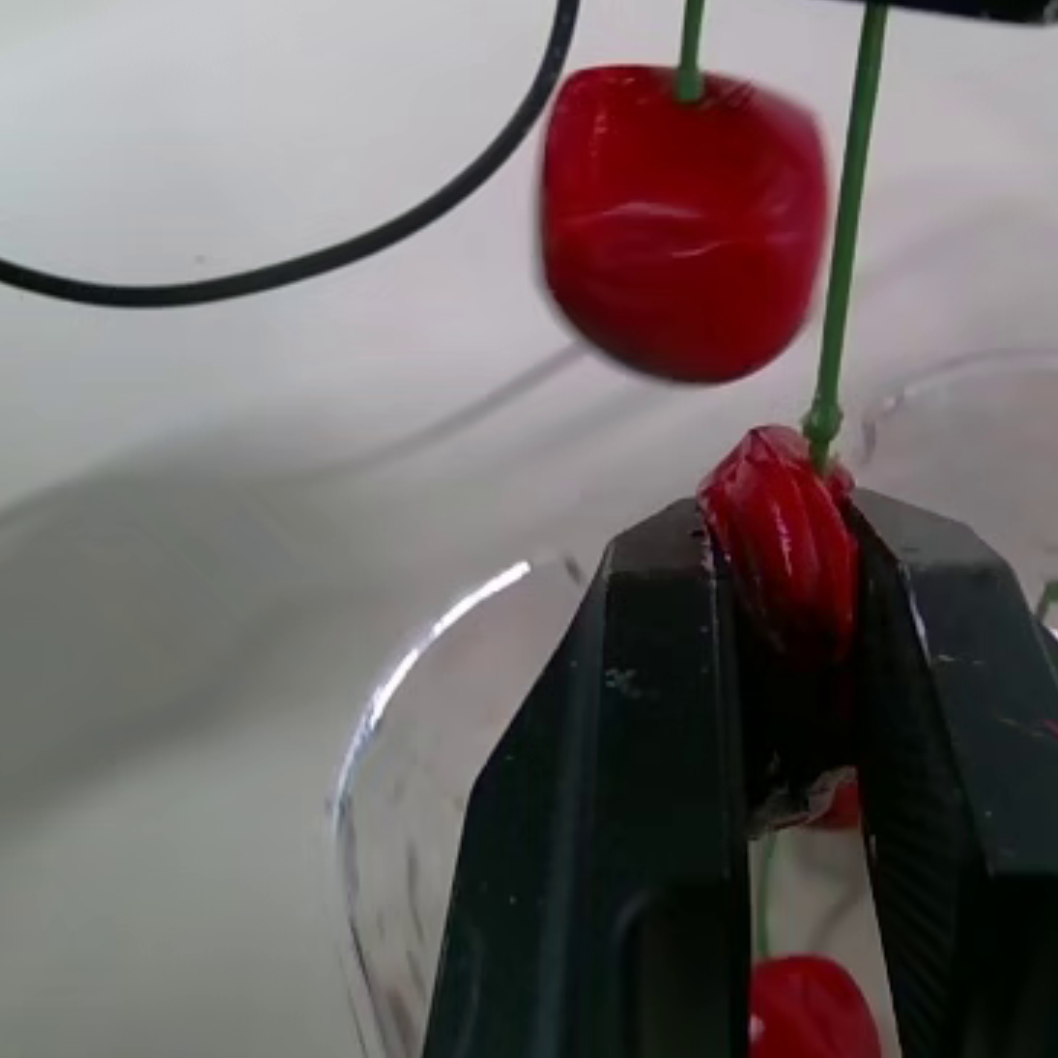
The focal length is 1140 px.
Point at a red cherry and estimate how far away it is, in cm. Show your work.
Pixel: (682, 207)
Edges: (543, 224), (827, 224)
Size in pixels = 827 - 543 = 284 px
Real size ≈ 2.4 cm
Distance from the camera = focal length * real size / size in pixels = 1140 * 2.4 / 284 = 9.6 cm
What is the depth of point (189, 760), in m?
0.245
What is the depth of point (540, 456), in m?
0.277
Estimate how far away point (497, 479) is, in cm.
27.6
